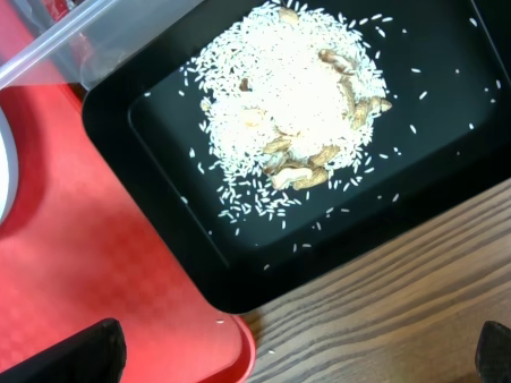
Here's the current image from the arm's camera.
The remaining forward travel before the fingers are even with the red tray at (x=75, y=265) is 19cm.
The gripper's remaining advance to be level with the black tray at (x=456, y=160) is 18cm.
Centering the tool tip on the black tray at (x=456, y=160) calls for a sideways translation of 11cm to the right.
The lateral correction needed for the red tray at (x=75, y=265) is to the left.
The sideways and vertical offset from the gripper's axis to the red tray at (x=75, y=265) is 20cm to the left and 11cm down.
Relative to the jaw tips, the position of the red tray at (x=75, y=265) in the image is higher.
